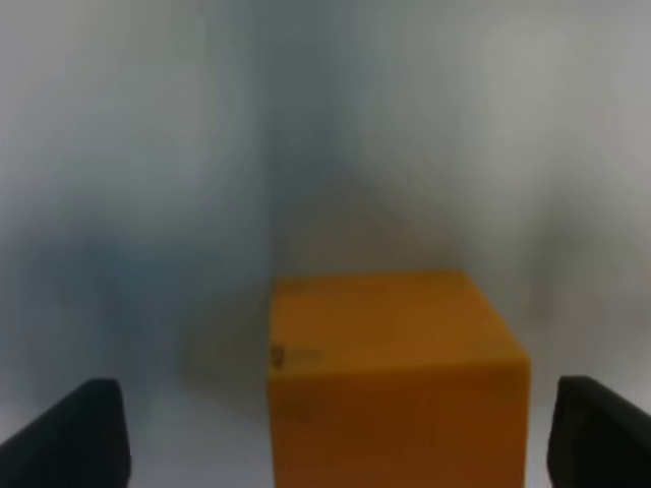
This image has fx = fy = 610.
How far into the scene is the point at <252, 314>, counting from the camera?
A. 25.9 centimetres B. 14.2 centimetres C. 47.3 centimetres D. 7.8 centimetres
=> B
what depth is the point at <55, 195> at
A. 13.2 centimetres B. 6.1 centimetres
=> A
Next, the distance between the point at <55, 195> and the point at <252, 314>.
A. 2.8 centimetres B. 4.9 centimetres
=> B
